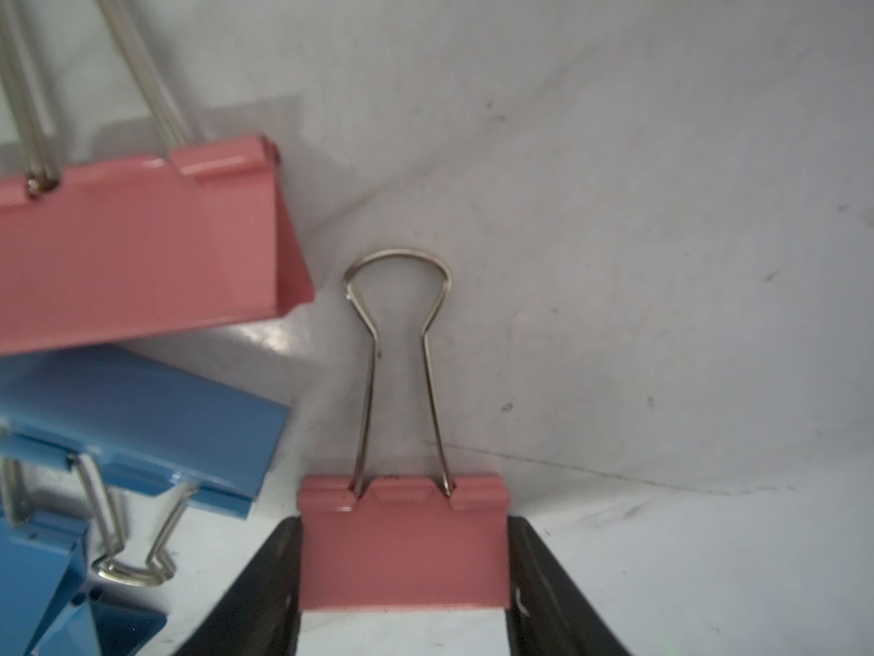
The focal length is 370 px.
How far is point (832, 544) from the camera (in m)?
0.105
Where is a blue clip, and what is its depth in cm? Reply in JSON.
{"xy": [165, 427], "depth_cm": 6.6}
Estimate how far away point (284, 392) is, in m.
0.080
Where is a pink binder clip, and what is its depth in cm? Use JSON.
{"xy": [405, 543], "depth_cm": 8.5}
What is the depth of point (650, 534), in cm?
10.3
